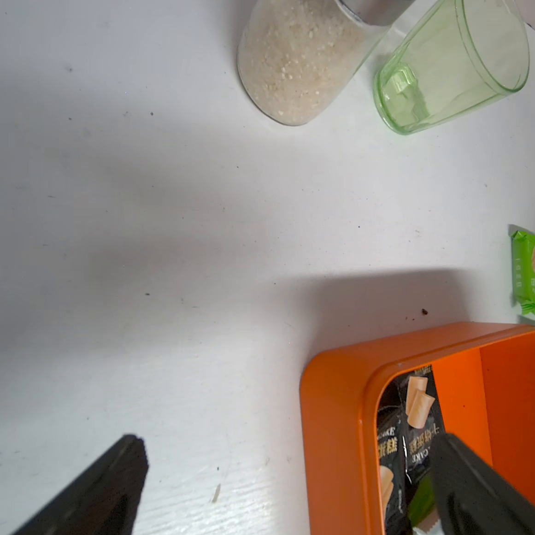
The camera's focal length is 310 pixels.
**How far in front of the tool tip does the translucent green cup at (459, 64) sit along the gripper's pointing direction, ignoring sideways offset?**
151 mm.

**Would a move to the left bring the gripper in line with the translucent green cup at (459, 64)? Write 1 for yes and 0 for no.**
0

